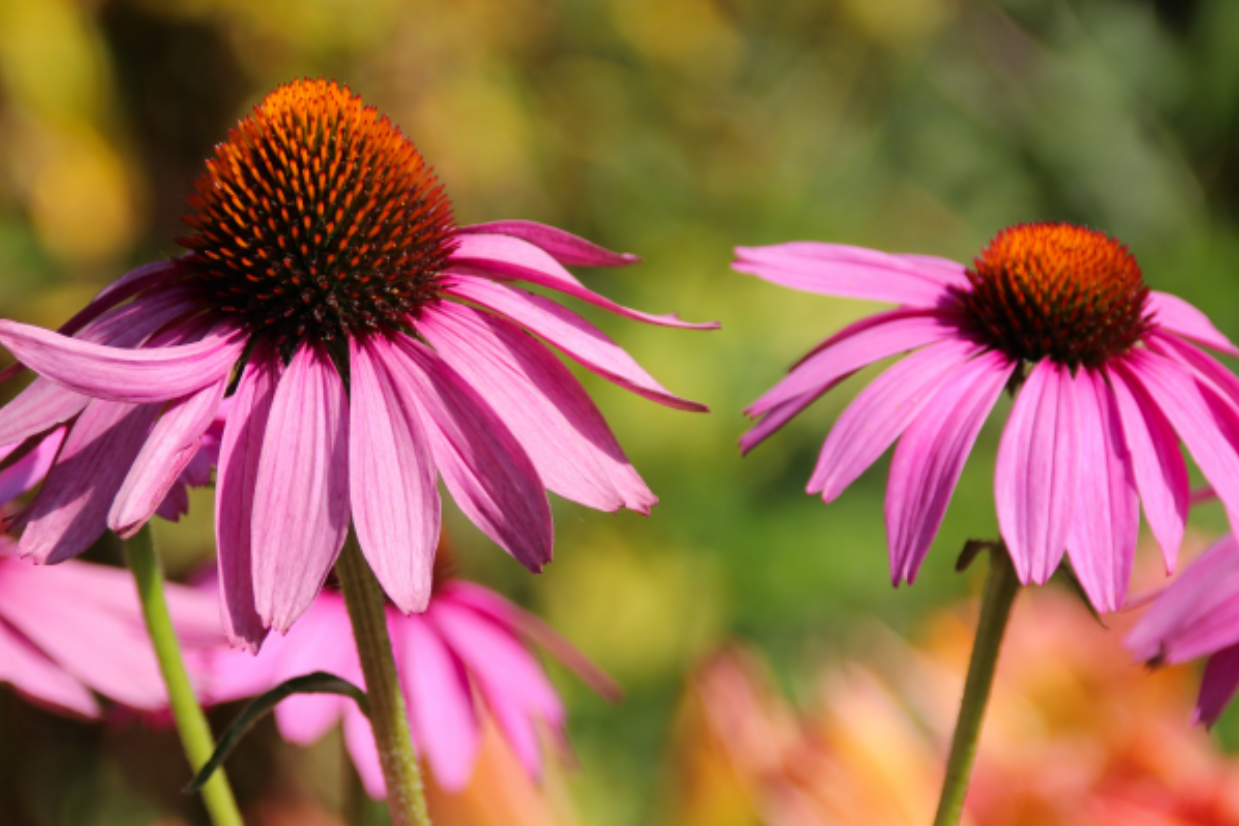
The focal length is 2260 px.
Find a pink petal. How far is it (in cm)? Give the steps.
Pixel: (301, 489)
Opposite edges: (282, 628), (318, 346)
Span in pixels = sqrt((318 - 282)^2 + (628 - 346)^2) = 284 px
Real span: about 3.2 cm
Depth = focal length * real span / span in pixels = 2260 * 3.2 / 284 = 25.5 cm
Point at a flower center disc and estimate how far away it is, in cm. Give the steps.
Pixel: (318, 220)
Opposite edges: (191, 195), (450, 247)
Span in pixels = sqrt((450 - 191)^2 + (247 - 195)^2) = 264 px
Real span: about 3.3 cm
Depth = focal length * real span / span in pixels = 2260 * 3.3 / 264 = 28.2 cm
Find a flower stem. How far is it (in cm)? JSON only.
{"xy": [394, 731], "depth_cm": 26.7}
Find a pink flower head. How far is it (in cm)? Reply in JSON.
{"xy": [328, 373], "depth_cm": 26.8}
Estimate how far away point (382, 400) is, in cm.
26.6
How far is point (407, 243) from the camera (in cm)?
28.6
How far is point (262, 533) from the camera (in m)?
0.250
